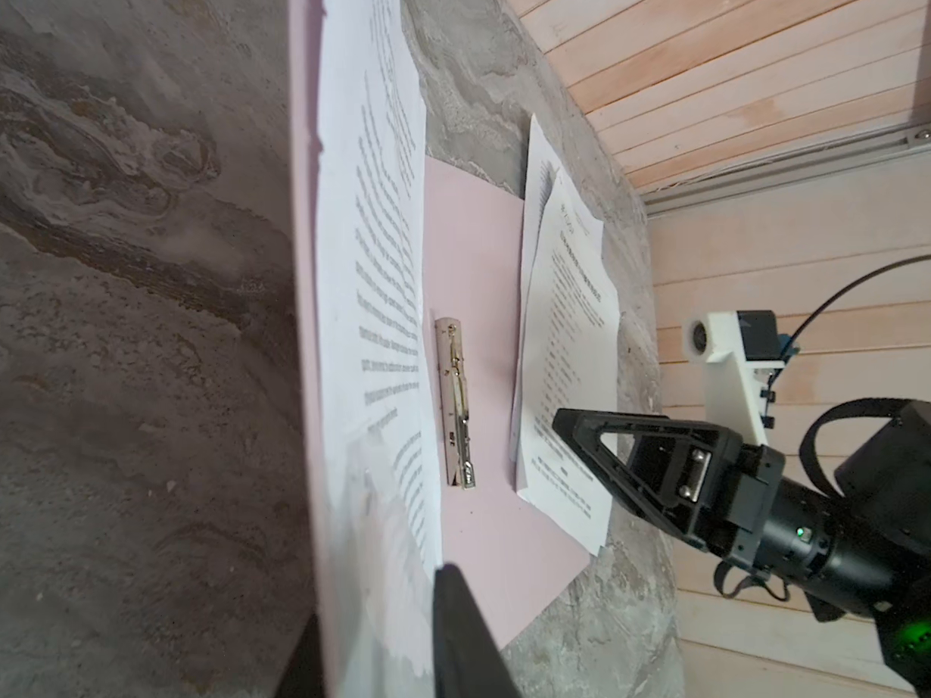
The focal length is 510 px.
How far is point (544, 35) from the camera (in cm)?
57.7
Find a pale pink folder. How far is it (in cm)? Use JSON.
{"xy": [516, 558], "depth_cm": 36.8}
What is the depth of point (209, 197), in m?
0.211
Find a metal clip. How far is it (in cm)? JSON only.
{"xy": [450, 331], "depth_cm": 33.3}
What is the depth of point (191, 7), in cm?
21.5
